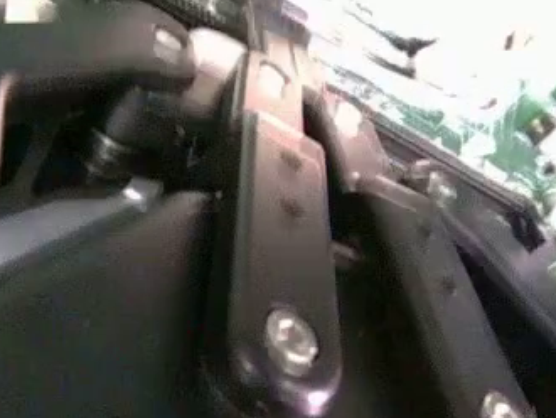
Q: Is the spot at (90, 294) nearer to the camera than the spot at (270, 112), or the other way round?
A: The spot at (90, 294).
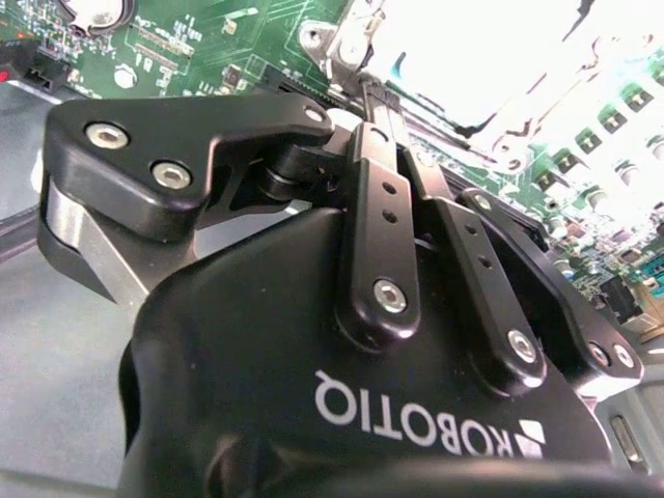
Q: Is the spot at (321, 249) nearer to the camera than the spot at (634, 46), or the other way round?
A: The spot at (321, 249).
